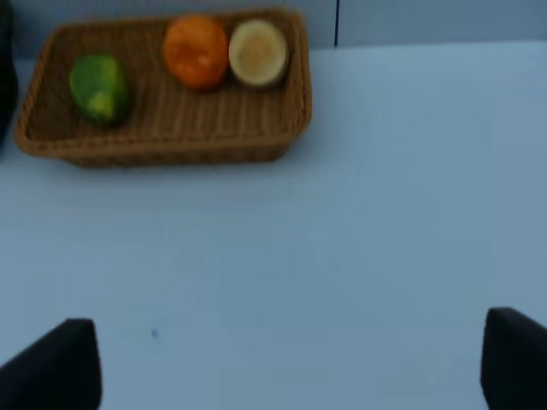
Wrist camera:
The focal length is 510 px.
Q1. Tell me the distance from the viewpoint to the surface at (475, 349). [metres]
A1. I'd estimate 0.426 m.

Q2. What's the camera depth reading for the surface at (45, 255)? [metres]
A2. The camera is 0.503 m from the surface at (45, 255).

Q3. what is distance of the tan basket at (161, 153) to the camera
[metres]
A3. Maybe 0.525 m.

